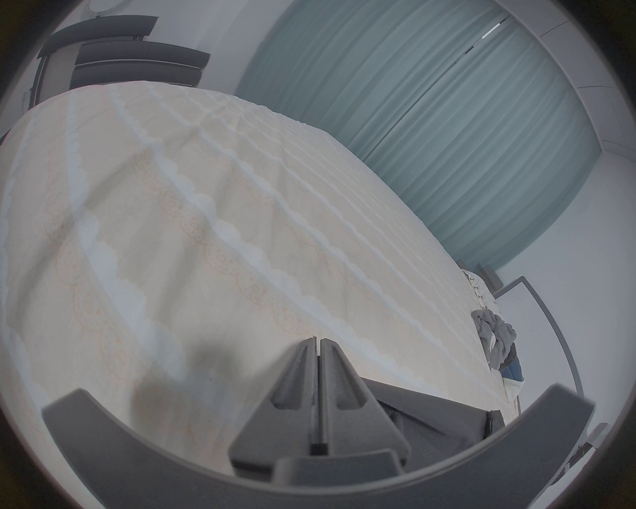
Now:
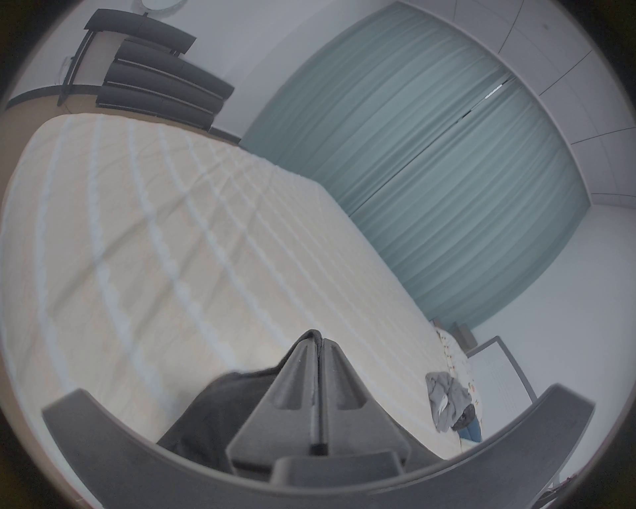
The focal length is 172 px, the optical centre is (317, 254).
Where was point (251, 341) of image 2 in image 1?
[339, 290]
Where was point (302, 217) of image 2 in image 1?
[327, 157]
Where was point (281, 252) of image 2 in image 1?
[325, 187]
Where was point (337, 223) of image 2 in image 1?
[356, 166]
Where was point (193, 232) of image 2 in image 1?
[220, 162]
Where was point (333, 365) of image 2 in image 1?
on the gripper
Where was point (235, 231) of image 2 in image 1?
[270, 163]
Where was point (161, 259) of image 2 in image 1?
[183, 194]
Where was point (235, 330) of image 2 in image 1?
[317, 279]
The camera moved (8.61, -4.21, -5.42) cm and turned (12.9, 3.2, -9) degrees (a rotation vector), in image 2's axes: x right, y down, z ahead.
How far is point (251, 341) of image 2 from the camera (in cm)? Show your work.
Same point in image 1: (339, 290)
Lens distortion: too large to triangulate
Estimated depth ≈ 19.3 cm
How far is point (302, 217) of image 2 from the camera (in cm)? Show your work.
Same point in image 1: (327, 157)
Lens distortion: too large to triangulate
Estimated depth ≈ 56.2 cm
